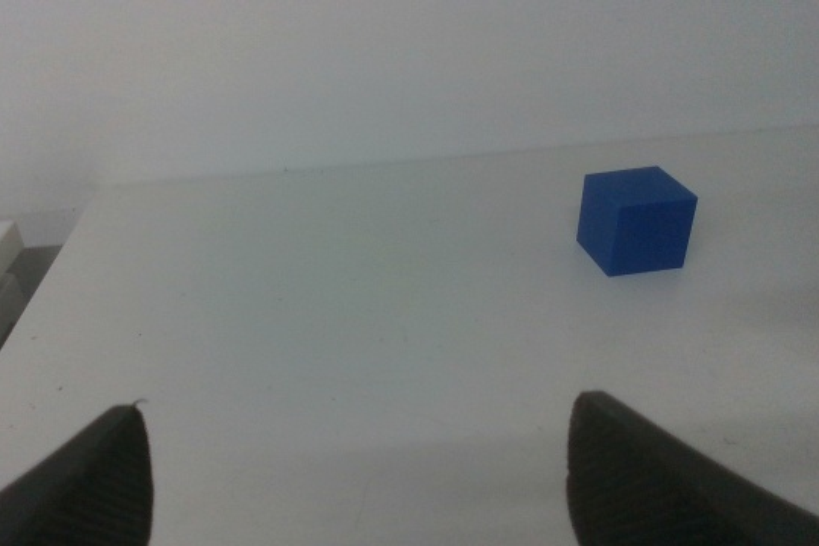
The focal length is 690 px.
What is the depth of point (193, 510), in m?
0.307
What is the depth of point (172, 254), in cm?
50.3
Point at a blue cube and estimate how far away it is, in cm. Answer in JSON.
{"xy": [637, 207], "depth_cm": 40.7}
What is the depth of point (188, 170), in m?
0.607
